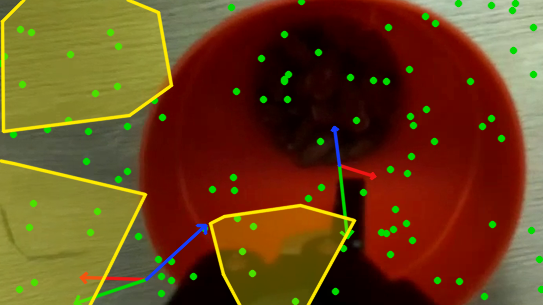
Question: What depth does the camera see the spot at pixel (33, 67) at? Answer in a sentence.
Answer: It's roughly 254mm from the lens.

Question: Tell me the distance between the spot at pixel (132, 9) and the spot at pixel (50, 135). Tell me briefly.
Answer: About 64mm apart.

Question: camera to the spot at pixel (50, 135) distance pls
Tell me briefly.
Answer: About 262mm.

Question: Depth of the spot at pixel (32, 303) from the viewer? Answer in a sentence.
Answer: The spot at pixel (32, 303) sits about 283mm away.

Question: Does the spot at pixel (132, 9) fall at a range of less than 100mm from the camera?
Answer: no

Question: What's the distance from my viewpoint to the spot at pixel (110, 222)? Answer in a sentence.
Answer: That's 271mm.

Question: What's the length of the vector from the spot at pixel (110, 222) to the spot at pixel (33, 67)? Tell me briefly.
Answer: Roughly 73mm in a straight line.

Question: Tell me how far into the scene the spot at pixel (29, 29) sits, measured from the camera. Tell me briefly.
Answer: Roughly 250mm.

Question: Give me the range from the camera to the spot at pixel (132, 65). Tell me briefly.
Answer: 252mm.

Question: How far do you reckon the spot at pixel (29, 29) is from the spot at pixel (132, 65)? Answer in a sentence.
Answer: The distance is about 41mm.

